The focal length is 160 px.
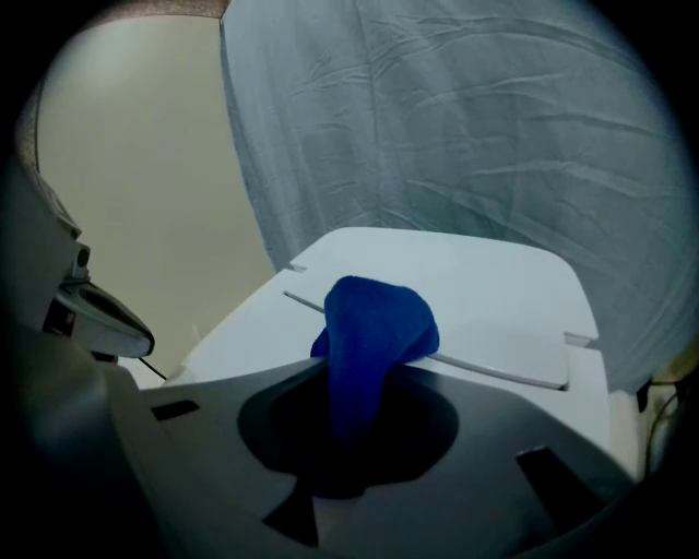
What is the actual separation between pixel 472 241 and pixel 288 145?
1.807ft

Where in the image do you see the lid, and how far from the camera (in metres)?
[481, 294], 0.134 metres

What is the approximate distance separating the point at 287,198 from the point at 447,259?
1.853ft

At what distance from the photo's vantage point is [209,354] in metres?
0.15

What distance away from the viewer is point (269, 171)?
20.94 inches

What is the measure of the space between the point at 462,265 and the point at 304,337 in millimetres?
186

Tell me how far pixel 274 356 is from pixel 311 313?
0.06 metres

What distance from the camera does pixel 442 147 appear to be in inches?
8.65

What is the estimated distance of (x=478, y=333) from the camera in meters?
0.11

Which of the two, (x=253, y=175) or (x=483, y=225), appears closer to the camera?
(x=483, y=225)

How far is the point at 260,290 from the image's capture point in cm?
21.8

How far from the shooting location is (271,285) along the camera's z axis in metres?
0.22

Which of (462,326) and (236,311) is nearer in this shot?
(462,326)

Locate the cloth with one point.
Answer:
(371, 328)

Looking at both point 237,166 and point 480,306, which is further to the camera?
point 237,166

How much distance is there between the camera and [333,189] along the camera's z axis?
0.41 meters

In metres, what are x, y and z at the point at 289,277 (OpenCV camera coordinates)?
(-0.088, 0.002, 0.227)

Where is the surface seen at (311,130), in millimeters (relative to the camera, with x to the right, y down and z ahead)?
(-104, -384, 343)

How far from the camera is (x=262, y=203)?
0.67 m
